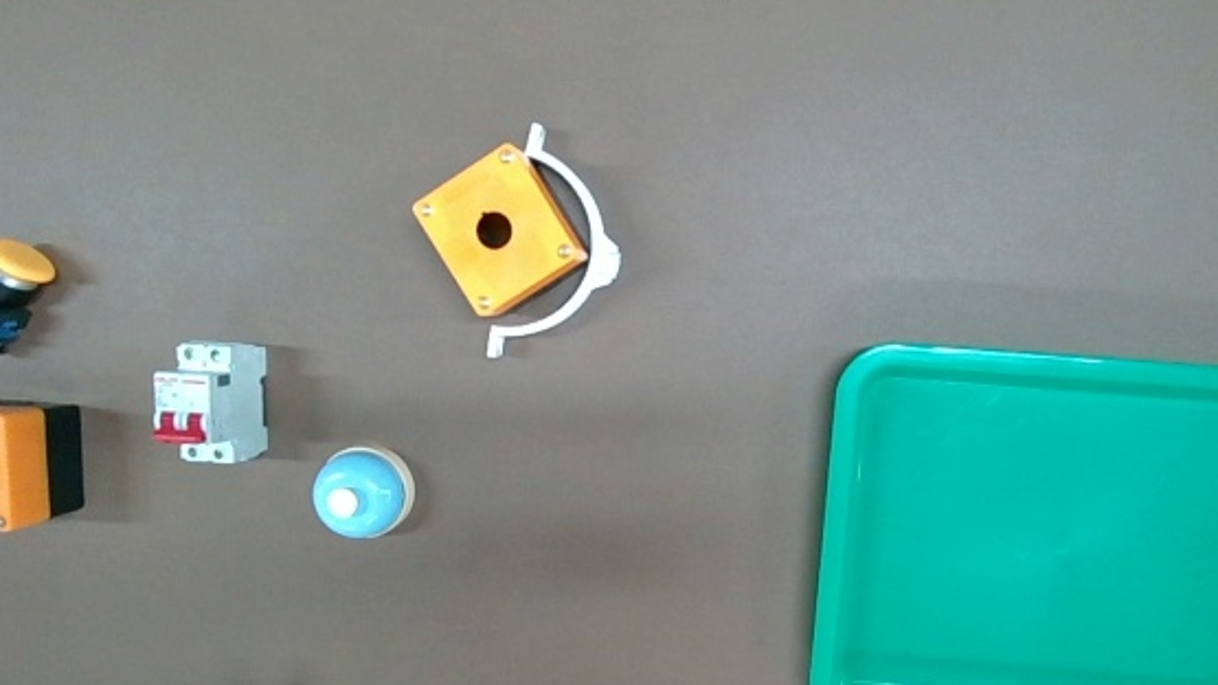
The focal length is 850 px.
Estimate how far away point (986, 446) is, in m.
0.564
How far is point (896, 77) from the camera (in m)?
0.535
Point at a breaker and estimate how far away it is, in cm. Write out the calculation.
Position in the image: (209, 402)
Opposite edges: (210, 343), (210, 462)
Span in pixels = 462 - 343 = 119 px
Real span ≈ 7.7 cm
Depth = focal length · real span / span in pixels = 850 · 7.7 / 119 = 55.0 cm
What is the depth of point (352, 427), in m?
0.590
